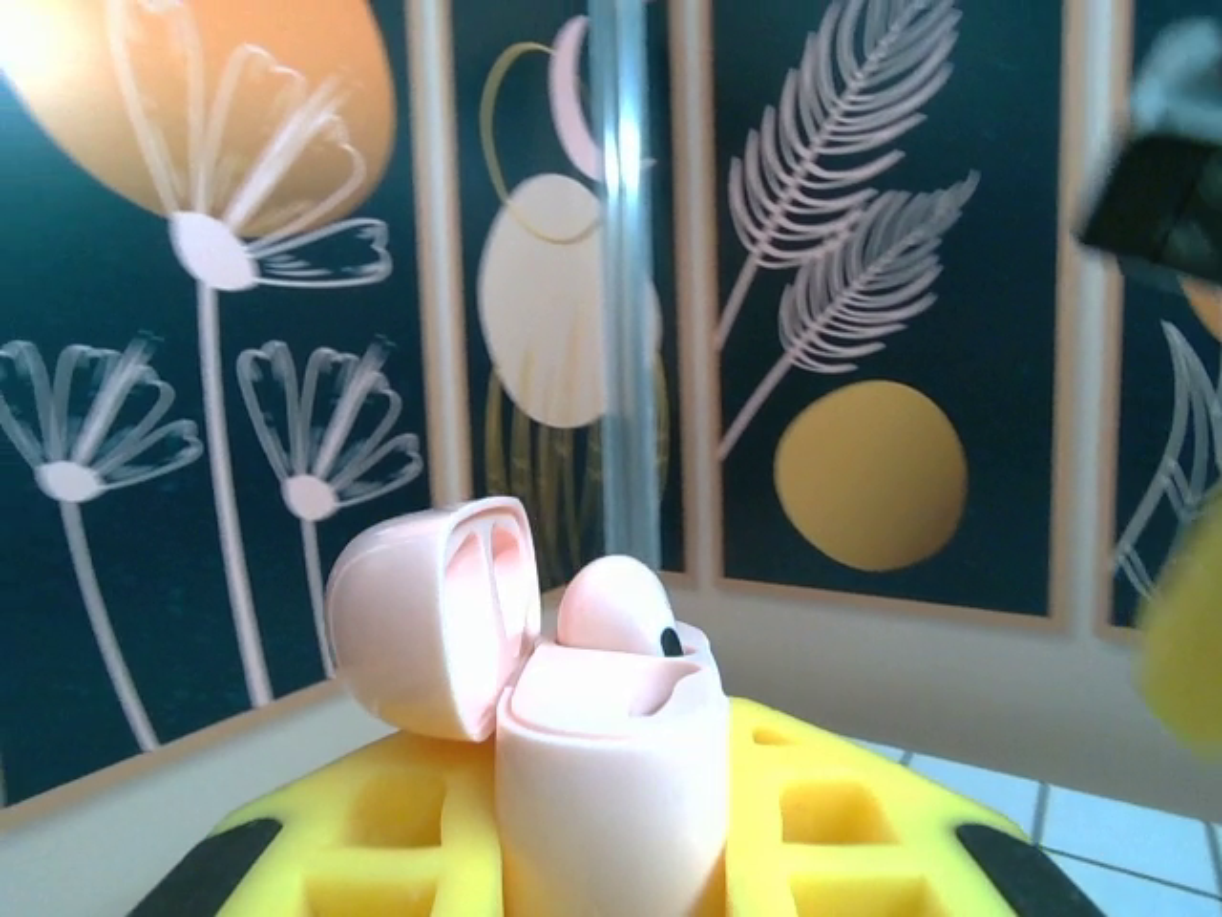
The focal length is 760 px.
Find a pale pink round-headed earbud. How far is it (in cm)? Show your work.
Position in the image: (621, 612)
Edge pixels: (566, 597), (670, 609)
Span in pixels = sqrt((670 - 566)**2 + (609 - 597)**2) = 105 px
Actual span ~ 1.2 cm
Distance = focal length * actual span / span in pixels = 760 * 1.2 / 105 = 8.7 cm
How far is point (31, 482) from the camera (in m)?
0.393
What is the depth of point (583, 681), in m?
0.073
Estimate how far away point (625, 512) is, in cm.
84.3
